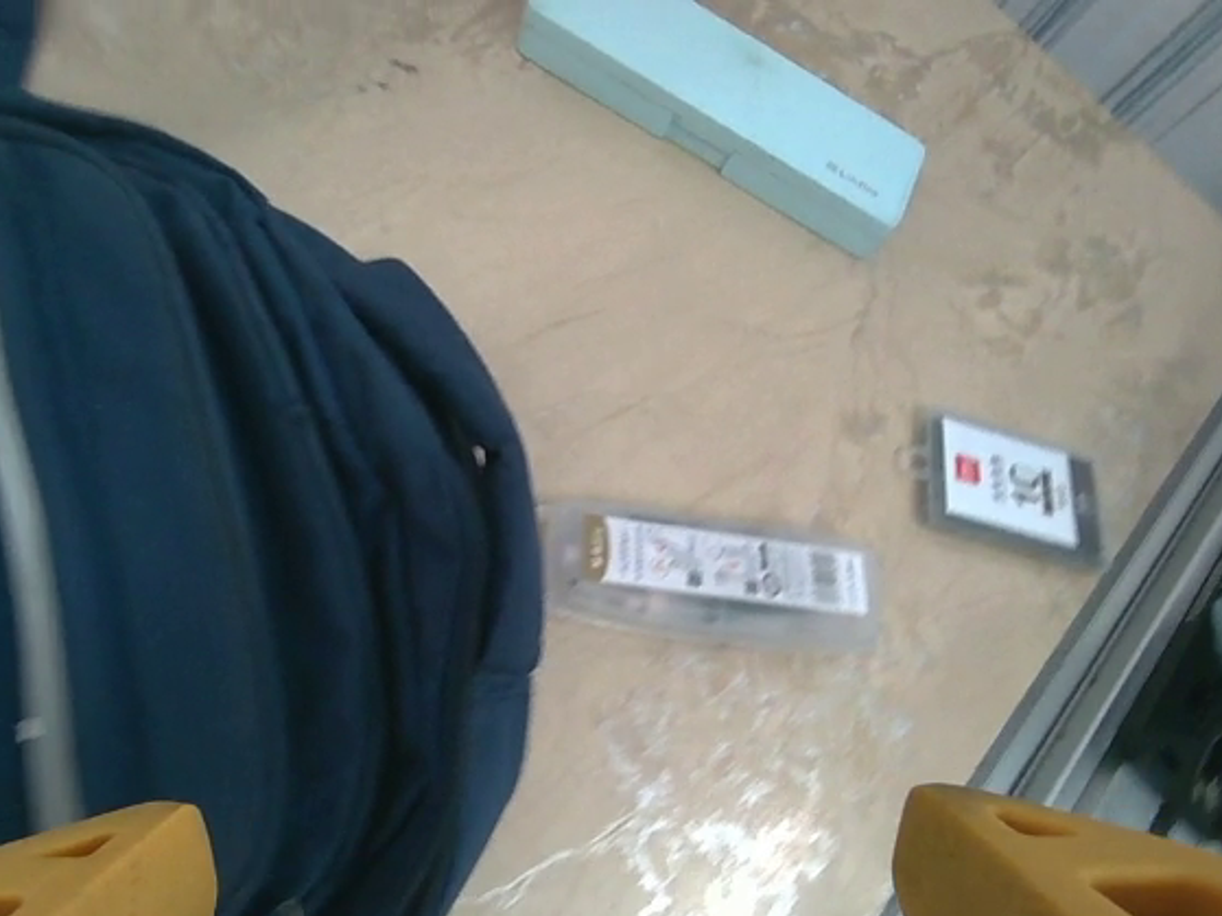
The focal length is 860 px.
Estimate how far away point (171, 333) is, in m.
0.222
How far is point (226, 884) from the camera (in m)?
0.190
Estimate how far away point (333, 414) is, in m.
0.238
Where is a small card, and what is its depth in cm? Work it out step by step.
Pixel: (1006, 486)
Edges: (917, 464), (1098, 513)
Apparent span = √((1098 − 917)² + (513 − 464)²) = 188 px
Real span ≈ 8.5 cm
Depth = focal length × real span ÷ apparent span = 860 × 8.5 ÷ 188 = 38.9 cm
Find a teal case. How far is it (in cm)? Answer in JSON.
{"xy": [722, 121], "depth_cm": 37.9}
